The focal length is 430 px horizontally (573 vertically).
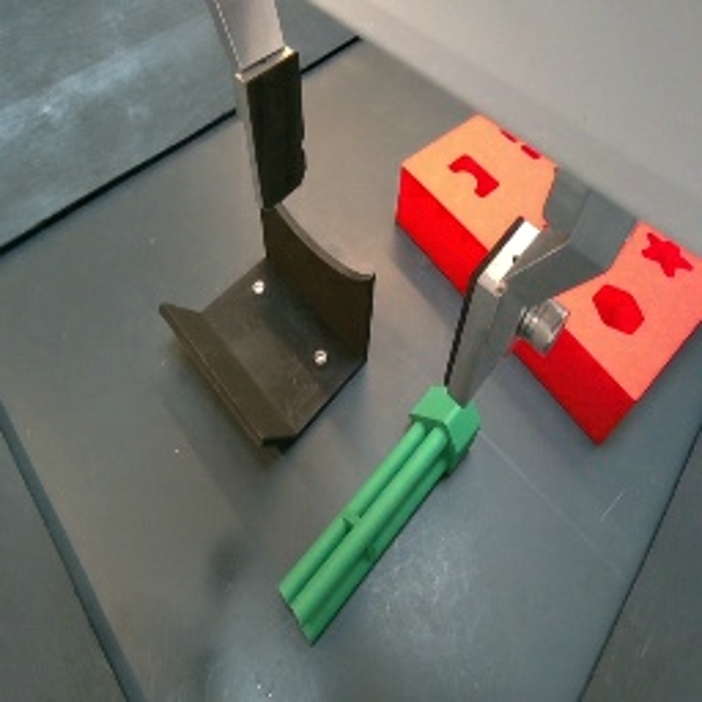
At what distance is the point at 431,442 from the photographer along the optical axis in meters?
0.276

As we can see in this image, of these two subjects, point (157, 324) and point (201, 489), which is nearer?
point (201, 489)

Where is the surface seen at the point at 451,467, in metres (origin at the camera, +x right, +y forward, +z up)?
(0.074, 0.292, -0.060)

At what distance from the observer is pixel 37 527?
0.266 m

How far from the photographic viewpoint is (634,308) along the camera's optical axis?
314 millimetres

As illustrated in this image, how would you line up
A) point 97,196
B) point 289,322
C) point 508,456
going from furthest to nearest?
point 97,196 → point 289,322 → point 508,456

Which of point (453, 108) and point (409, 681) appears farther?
point (453, 108)

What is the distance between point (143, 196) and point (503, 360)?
36.0 cm

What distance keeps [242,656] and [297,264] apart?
21.0cm

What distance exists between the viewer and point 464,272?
36.4 centimetres

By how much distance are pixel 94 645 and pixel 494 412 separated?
28.5cm

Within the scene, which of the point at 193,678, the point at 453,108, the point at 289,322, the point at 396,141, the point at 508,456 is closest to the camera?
the point at 193,678

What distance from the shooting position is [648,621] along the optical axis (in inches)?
9.67

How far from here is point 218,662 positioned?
247mm

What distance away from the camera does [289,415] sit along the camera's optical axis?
312 millimetres

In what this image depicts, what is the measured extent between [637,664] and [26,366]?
0.440 metres

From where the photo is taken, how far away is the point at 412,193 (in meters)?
0.381

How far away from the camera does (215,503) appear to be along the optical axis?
0.948 ft

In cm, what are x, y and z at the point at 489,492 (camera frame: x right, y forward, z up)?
(10.2, 29.7, -7.4)

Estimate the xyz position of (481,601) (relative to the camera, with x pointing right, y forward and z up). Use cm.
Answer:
(8.6, 26.5, -11.8)

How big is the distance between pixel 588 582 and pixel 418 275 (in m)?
0.218

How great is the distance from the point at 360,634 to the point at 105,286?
300mm

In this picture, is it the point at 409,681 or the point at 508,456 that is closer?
the point at 409,681
